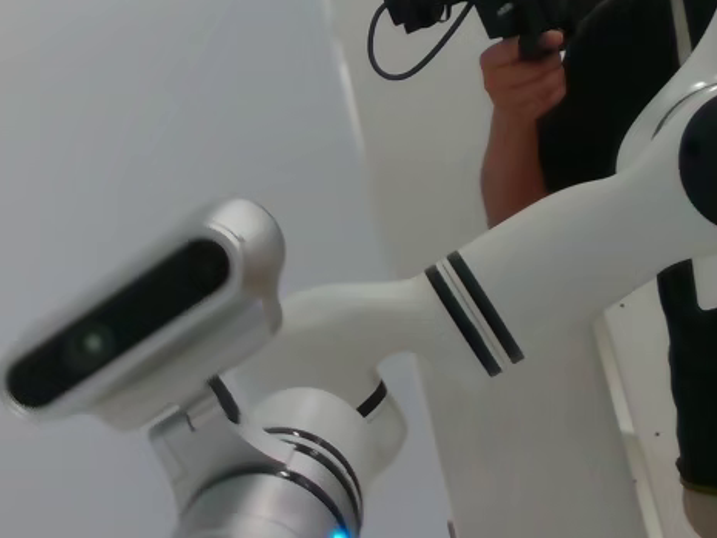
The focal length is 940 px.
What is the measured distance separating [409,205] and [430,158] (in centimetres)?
10.3

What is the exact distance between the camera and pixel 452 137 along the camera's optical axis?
5.870 ft

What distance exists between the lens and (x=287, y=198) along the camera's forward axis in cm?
75.5

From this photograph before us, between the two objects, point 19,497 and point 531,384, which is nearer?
point 19,497

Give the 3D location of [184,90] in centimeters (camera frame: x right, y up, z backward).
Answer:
(-14.5, 14.9, -78.0)

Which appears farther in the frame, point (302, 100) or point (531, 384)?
point (531, 384)

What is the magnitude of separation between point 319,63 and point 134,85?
0.158 meters

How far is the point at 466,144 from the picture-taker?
179.5 cm

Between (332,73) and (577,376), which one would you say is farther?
(577,376)

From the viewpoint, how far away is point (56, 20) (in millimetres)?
807

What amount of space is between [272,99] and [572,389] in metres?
1.185

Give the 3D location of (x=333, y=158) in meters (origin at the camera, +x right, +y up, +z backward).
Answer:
(-0.020, 0.090, -0.756)

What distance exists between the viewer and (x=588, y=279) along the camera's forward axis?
472 mm

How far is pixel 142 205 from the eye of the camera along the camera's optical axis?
769mm

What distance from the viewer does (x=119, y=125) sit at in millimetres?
783

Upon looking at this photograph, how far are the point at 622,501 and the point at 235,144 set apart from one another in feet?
4.190

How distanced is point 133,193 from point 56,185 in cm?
6.9

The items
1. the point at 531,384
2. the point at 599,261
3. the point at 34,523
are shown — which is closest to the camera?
the point at 599,261

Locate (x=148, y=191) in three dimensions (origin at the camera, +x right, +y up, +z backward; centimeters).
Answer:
(-17.3, 6.4, -77.0)

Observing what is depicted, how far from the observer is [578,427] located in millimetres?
1781

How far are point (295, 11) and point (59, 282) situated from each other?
0.975 feet

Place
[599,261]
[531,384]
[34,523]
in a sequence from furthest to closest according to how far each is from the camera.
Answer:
[531,384] > [34,523] > [599,261]

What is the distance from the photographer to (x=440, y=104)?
5.911 feet
